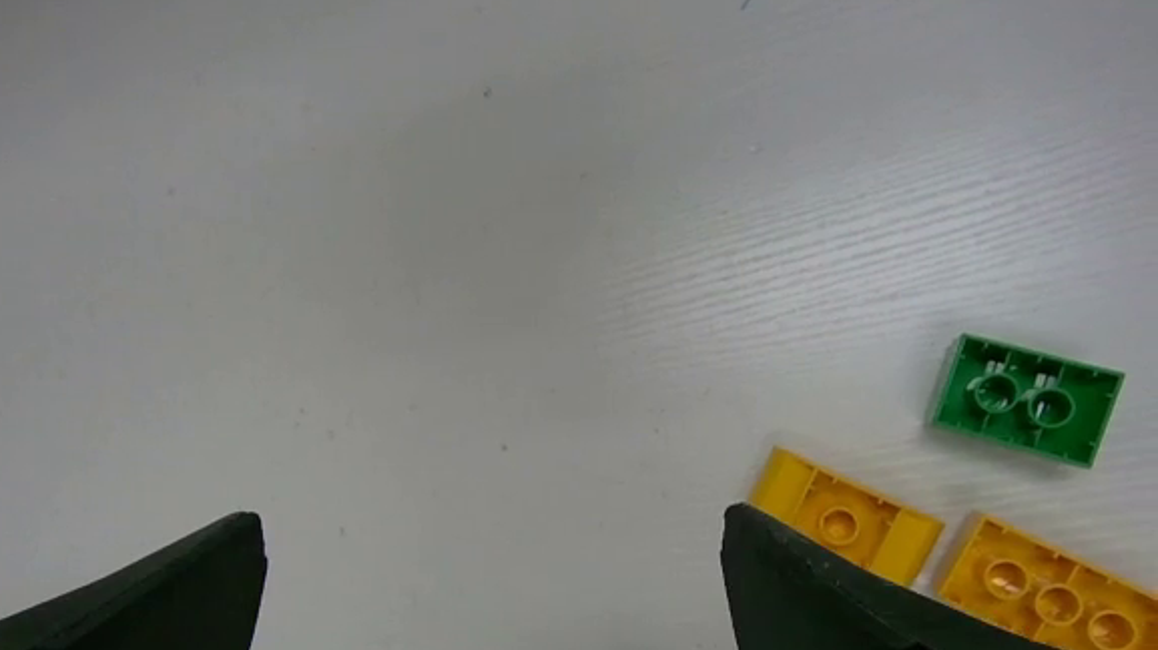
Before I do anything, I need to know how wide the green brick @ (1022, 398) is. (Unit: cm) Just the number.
3.2

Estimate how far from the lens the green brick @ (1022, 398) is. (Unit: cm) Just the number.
25.6

